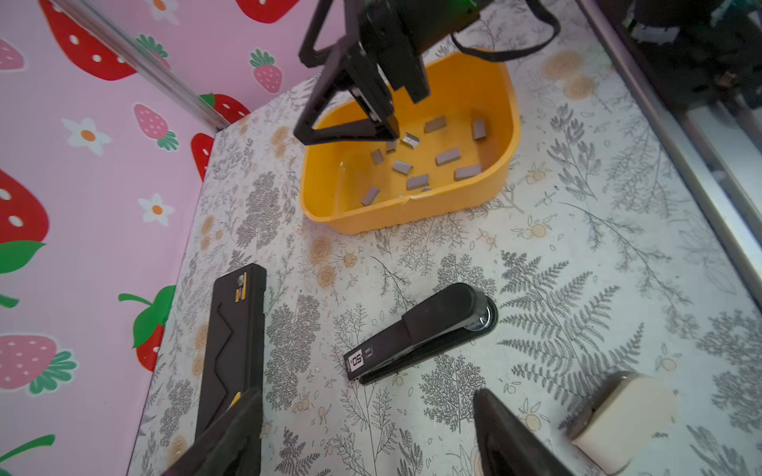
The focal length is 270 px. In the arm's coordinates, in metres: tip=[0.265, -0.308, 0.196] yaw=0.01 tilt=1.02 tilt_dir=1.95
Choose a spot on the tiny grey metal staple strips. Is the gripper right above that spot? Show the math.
Tiny grey metal staple strips: pixel (447, 157)
Going straight down, the gripper lands at: (470, 393)
Error right in the image ≈ 0.017 m (measured in the arm's xy plane; from this camera angle, the point appears left of the landing spot)
Error up in the image ≈ 0.237 m
Image right, in the arm's axes = (cos(yaw), sin(yaw)) = (cos(0.01), sin(0.01)) = (1.000, 0.010)
Image up, in the arm's axes = (-sin(yaw), cos(yaw)) = (-0.010, 1.000)
Move = error right × image right + error up × image up = 0.017 × (1.000, 0.010) + 0.237 × (-0.010, 1.000) = (0.015, 0.237) m
Target = tip + move = (0.265, -0.308) + (0.015, 0.237) = (0.280, -0.071) m
Distance to move = √(0.015² + 0.237²) = 0.237 m
Lined up (within 0.02 m)? 0.237 ≥ 0.02, so no
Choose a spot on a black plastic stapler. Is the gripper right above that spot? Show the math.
Black plastic stapler: pixel (425, 329)
Going straight down, the gripper lands at: (470, 393)
Error right in the image ≈ -0.017 m
Error up in the image ≈ 0.044 m
Image right, in the arm's axes = (cos(yaw), sin(yaw)) = (cos(0.01), sin(0.01)) = (1.000, 0.010)
Image up, in the arm's axes = (-sin(yaw), cos(yaw)) = (-0.010, 1.000)
Move = error right × image right + error up × image up = -0.017 × (1.000, 0.010) + 0.044 × (-0.010, 1.000) = (-0.017, 0.044) m
Target = tip + move = (0.265, -0.308) + (-0.017, 0.044) = (0.248, -0.264) m
Distance to move = √((-0.017)² + 0.044²) = 0.047 m
Lined up (within 0.02 m)? 0.047 ≥ 0.02, so no
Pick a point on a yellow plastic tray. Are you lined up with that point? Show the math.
Yellow plastic tray: pixel (412, 208)
Going straight down, the gripper lands at: (470, 393)
Error right in the image ≈ -0.021 m
Error up in the image ≈ 0.160 m
Image right, in the arm's axes = (cos(yaw), sin(yaw)) = (cos(0.01), sin(0.01)) = (1.000, 0.010)
Image up, in the arm's axes = (-sin(yaw), cos(yaw)) = (-0.010, 1.000)
Move = error right × image right + error up × image up = -0.021 × (1.000, 0.010) + 0.160 × (-0.010, 1.000) = (-0.023, 0.160) m
Target = tip + move = (0.265, -0.308) + (-0.023, 0.160) = (0.242, -0.148) m
Distance to move = √((-0.023)² + 0.160²) = 0.162 m
Lined up (within 0.02 m)? 0.162 ≥ 0.02, so no
